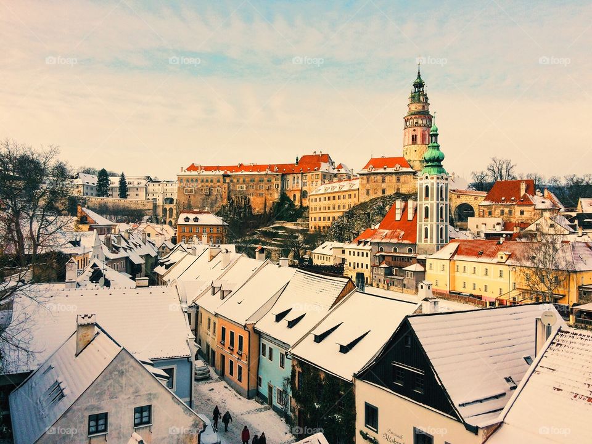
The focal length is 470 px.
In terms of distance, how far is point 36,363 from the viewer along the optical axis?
17438 millimetres

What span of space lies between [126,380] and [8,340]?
5.60 m

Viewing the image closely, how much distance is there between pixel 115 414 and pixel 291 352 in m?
9.39

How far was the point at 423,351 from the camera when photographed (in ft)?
48.4

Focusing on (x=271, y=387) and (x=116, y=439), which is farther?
(x=271, y=387)

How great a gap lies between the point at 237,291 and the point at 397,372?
56.4 ft

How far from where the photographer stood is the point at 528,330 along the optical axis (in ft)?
56.8

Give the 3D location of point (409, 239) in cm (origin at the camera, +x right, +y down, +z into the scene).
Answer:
(1752, 272, 7200)

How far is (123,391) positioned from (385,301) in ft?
37.7

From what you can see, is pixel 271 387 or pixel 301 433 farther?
pixel 271 387

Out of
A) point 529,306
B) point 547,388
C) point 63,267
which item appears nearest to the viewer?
point 547,388

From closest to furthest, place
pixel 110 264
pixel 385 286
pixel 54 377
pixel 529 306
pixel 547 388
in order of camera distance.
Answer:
1. pixel 547 388
2. pixel 54 377
3. pixel 529 306
4. pixel 110 264
5. pixel 385 286

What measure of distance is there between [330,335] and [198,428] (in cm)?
789

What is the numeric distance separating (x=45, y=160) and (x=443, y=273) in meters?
46.5

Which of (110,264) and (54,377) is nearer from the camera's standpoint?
(54,377)

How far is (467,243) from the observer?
56344mm

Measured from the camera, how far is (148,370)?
1455 centimetres

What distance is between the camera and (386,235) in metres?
74.6

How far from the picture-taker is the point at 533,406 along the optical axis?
12.7m

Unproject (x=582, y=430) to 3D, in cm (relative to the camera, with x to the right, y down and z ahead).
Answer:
(699, 508, 1135)

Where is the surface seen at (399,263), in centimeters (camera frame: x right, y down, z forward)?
(1565, 618, 7006)

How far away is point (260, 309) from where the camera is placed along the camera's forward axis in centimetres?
2706

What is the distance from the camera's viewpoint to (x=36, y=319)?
63.9ft
